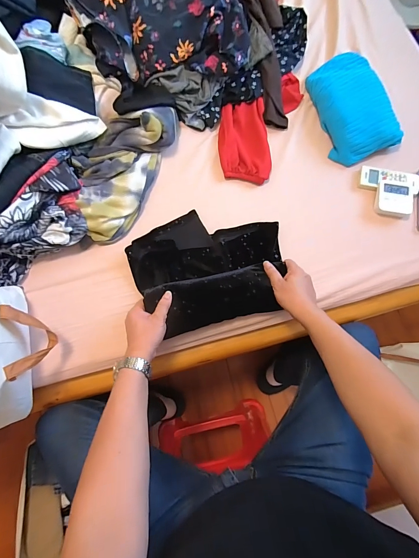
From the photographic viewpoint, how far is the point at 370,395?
15.66 inches

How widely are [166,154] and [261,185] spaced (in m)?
0.247

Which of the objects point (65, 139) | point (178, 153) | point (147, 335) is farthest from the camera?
point (178, 153)

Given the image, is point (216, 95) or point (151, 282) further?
point (216, 95)

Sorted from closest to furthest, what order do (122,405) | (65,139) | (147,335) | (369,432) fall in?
(369,432), (122,405), (147,335), (65,139)

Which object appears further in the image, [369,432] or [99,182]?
[99,182]

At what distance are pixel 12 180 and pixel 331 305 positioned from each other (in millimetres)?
725

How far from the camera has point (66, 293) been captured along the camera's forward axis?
2.122 feet

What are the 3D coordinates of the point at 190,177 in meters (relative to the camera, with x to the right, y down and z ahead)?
(-0.046, -0.250, 0.700)

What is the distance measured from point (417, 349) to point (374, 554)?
3.129 ft

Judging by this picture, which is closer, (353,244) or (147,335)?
(147,335)

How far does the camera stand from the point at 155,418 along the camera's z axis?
0.908 m

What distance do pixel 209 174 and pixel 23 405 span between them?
2.068 feet

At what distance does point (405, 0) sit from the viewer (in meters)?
1.149

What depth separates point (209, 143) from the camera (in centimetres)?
71.5

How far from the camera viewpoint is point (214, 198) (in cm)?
68.7

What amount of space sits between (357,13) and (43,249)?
1063 millimetres

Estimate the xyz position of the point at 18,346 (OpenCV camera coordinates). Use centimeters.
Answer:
(-35.7, 12.6, 53.8)

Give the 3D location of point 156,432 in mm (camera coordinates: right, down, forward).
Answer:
(-182, 525, 995)

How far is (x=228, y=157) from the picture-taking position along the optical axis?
27.19 inches

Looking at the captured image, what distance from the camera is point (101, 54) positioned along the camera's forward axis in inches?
25.10

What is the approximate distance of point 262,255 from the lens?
63.4 cm

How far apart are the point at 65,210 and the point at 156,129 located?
26.7 centimetres
